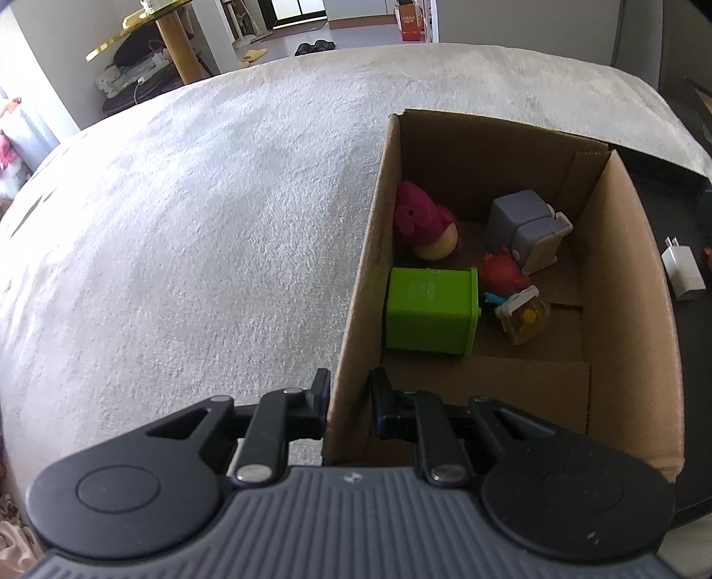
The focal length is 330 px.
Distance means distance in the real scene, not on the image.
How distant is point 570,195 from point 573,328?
9.0cm

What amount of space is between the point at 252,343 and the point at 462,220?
0.175 meters

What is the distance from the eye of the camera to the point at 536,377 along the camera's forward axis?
167 millimetres

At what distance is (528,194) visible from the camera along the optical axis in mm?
185

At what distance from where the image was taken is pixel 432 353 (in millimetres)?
183

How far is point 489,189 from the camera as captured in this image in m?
0.201

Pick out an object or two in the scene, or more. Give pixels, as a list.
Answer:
- box (360, 286)

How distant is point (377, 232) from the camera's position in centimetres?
14.0

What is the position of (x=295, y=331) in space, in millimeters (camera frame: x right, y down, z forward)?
(-38, 23, 222)

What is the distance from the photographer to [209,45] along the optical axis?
113.4cm

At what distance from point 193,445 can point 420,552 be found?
0.176 ft

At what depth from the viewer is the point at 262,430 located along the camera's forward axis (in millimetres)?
77

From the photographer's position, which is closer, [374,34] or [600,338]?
[600,338]

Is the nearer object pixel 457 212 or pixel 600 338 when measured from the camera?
pixel 600 338

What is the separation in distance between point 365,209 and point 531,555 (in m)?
0.257

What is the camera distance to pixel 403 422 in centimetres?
9.4

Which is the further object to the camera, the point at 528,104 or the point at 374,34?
the point at 374,34

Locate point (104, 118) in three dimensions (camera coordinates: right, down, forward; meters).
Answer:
(-1.103, -0.804, 1.006)
